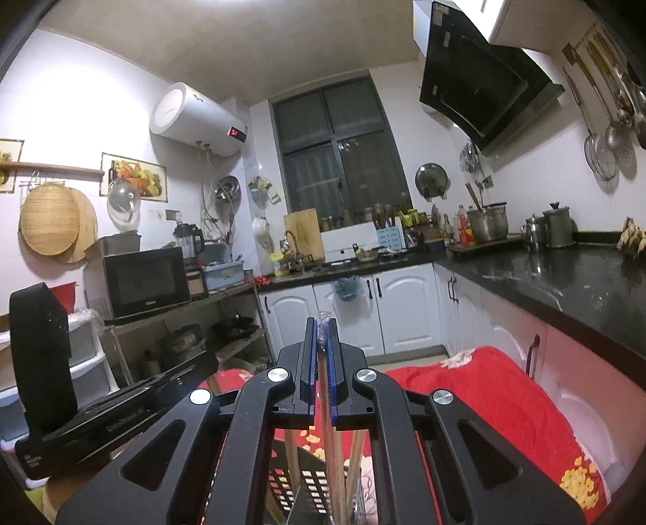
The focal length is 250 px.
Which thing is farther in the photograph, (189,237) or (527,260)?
(189,237)

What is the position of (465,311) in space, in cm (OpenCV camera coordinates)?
(61.2, 19.6, 91.1)

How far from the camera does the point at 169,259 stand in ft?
3.095

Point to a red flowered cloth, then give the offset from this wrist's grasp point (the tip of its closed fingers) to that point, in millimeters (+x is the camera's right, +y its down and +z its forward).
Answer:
(504, 396), offset (318, 192, 168)

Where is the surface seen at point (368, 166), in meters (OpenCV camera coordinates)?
(0.445, -0.909, 2.148)

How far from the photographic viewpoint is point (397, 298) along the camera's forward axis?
154.1 cm

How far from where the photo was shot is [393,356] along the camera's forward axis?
5.288 feet

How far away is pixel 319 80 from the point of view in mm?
2102

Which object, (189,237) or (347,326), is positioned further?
(347,326)

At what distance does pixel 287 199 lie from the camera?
2303 mm

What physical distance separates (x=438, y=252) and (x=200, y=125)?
190.8cm

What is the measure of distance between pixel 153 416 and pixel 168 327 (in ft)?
5.015

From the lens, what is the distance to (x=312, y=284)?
168.3cm

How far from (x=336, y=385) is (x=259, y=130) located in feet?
8.903

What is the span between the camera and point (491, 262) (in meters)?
0.723

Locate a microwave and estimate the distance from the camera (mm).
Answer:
[141, 282], 830 mm

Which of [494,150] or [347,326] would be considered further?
[347,326]

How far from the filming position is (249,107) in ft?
7.490

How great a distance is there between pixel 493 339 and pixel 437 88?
1.283 meters

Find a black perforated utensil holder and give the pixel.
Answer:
(305, 480)
